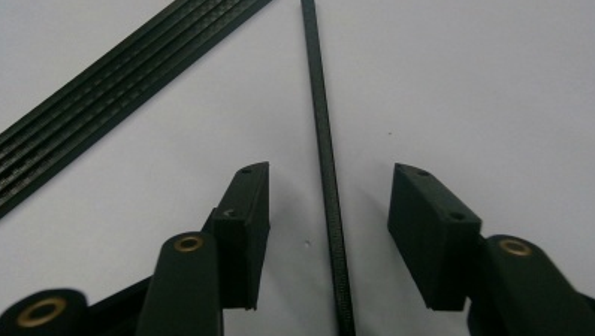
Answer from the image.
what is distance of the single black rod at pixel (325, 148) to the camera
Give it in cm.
Somewhere near 12.2 centimetres.
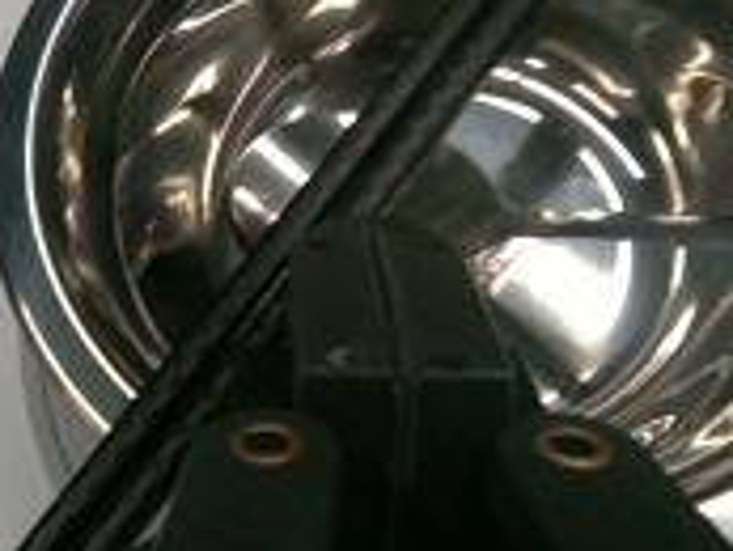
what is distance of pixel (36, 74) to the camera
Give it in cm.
Somewhere near 13.5 centimetres.
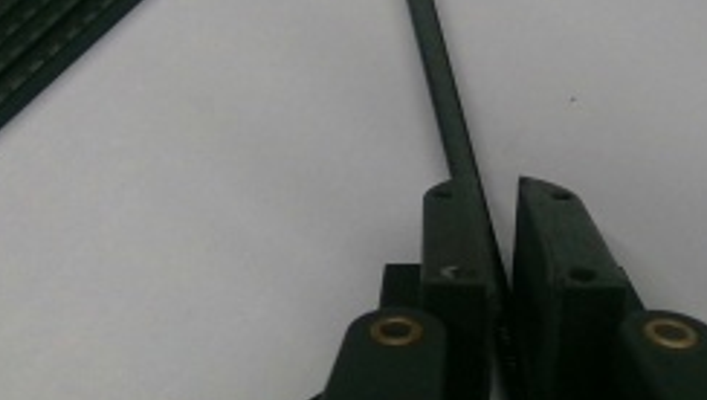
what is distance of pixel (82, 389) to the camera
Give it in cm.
Somewhere near 11.7 centimetres.
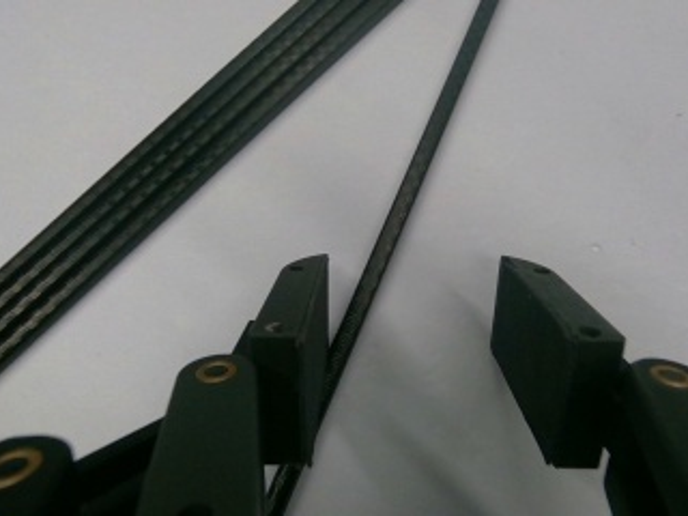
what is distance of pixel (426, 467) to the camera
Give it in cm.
Somewhere near 10.1 centimetres.
